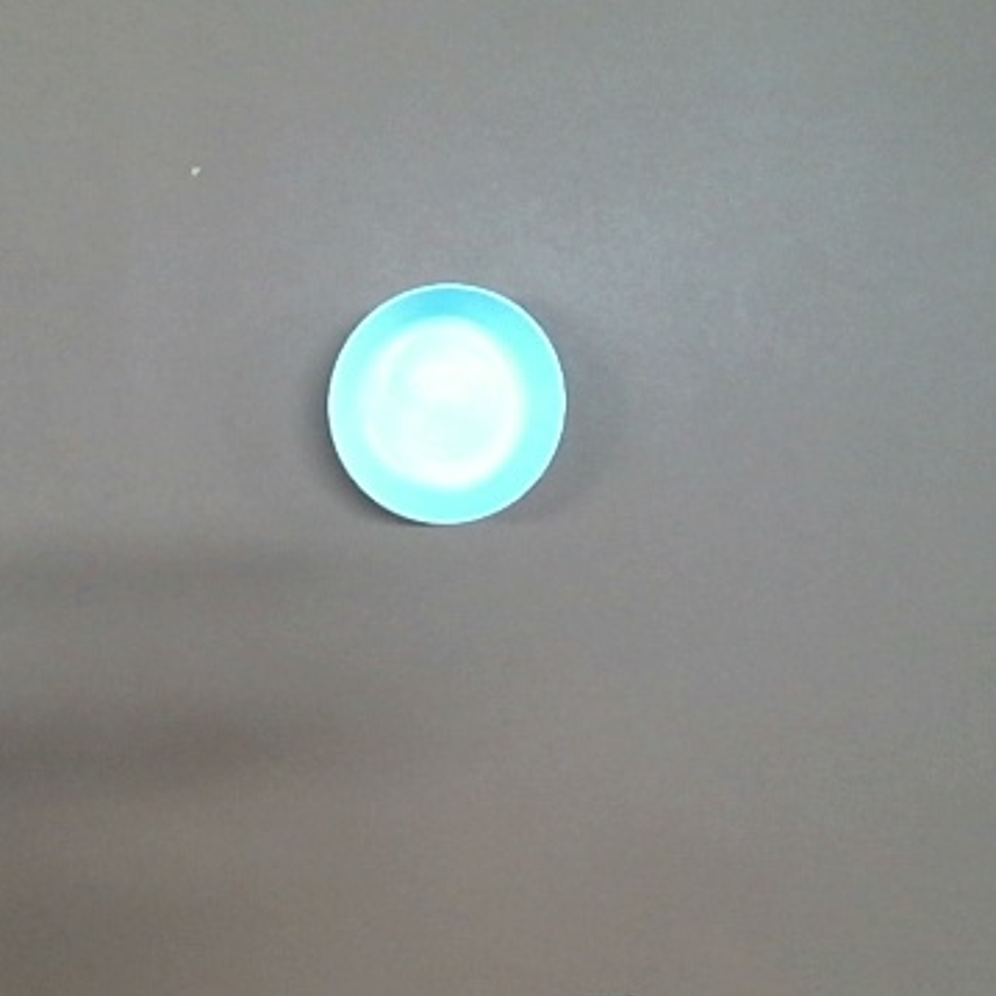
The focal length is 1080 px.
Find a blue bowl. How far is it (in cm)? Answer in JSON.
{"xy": [448, 400], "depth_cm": 57.8}
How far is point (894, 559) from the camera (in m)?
0.591
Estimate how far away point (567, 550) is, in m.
0.597
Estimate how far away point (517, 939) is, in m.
0.645
